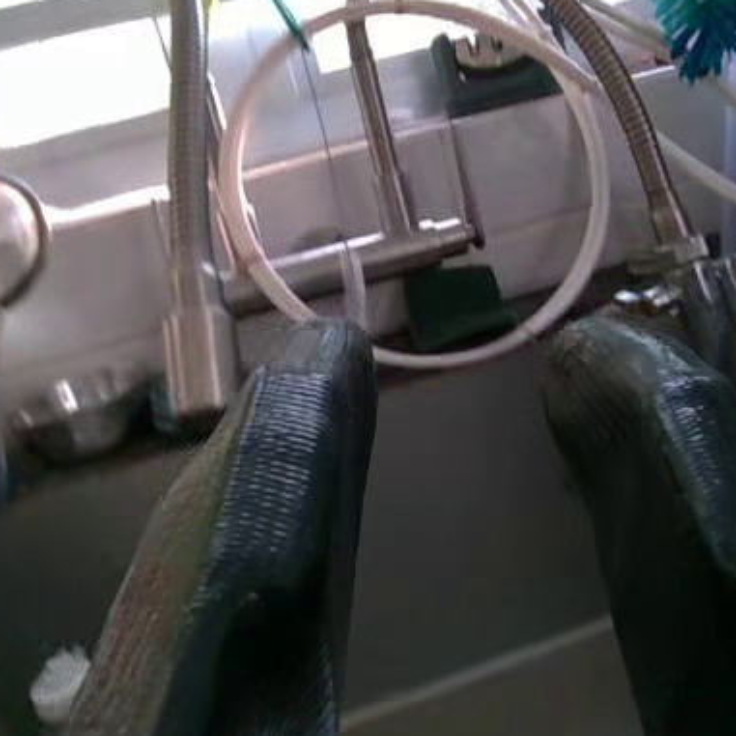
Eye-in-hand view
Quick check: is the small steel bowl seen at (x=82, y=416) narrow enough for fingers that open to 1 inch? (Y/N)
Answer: N.
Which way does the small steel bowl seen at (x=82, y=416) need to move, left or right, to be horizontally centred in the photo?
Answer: right
